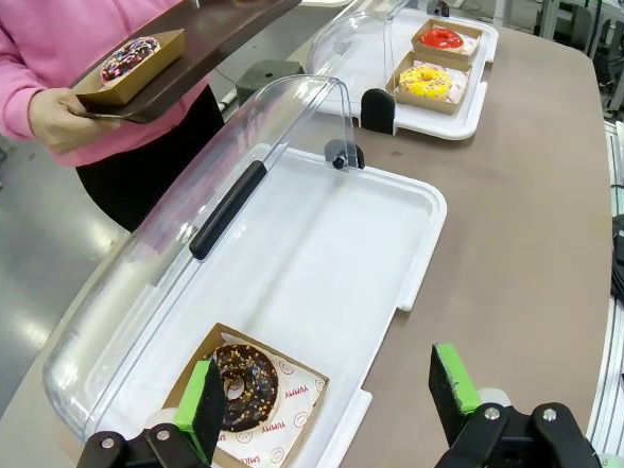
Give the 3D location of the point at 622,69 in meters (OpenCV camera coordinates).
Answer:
(1.813, -0.979, 1.565)

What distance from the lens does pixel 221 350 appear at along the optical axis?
1.277ft

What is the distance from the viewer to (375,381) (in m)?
0.383

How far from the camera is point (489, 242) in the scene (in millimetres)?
461

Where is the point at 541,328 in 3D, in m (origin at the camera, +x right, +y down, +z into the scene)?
(0.270, 0.110, 0.386)

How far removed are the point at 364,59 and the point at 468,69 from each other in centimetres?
24.8

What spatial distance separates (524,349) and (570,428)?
1.172 feet

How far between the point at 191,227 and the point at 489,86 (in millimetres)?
629

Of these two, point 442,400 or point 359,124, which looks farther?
point 359,124

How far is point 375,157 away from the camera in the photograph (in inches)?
22.37

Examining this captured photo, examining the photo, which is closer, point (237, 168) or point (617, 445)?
point (237, 168)

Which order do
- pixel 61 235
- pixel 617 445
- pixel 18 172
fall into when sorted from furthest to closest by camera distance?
pixel 18 172, pixel 61 235, pixel 617 445

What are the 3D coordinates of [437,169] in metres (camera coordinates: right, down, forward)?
(0.185, -0.096, 0.541)

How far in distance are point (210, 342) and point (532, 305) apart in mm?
379

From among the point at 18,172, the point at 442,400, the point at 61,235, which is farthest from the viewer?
the point at 18,172

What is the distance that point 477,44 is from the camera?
2.317 feet

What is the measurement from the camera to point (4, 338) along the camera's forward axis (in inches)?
58.42

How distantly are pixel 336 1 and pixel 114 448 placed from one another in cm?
116.4

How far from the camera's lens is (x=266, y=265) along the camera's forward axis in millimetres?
479

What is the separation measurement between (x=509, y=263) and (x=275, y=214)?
0.317 m

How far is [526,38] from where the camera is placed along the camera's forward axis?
760mm

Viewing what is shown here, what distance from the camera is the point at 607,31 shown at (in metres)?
1.608

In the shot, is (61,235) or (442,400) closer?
(442,400)
